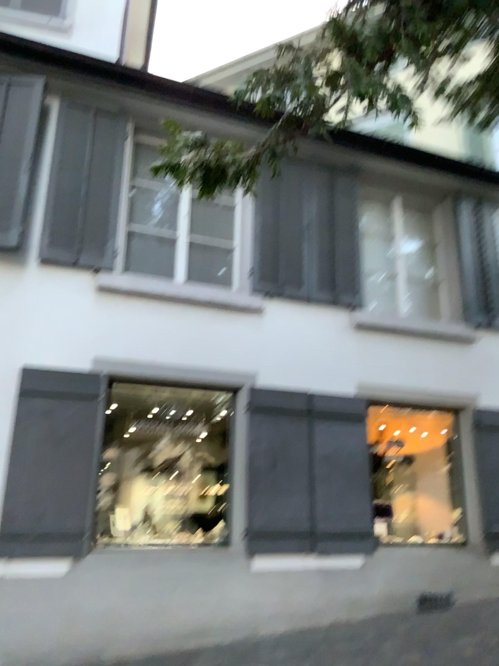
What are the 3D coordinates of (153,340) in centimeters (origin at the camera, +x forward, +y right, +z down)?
(489, -84, 13)

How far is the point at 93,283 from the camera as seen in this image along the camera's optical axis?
485 centimetres

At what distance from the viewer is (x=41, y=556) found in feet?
13.5

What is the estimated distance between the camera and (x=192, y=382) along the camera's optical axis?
497 cm

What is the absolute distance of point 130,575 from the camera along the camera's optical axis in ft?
14.4

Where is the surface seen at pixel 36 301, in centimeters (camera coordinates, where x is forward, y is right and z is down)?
(465, -178, -20)

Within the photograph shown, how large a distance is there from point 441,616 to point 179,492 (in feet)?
7.45

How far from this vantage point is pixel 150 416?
4.78 metres

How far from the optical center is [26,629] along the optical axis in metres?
3.96

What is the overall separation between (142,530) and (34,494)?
902mm

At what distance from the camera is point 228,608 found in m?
4.48

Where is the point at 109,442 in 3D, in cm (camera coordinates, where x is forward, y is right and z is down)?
(455, -114, 95)

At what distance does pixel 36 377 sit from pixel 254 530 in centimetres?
223

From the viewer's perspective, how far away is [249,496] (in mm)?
4766

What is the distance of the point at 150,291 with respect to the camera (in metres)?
4.94

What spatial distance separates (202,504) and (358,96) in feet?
14.5
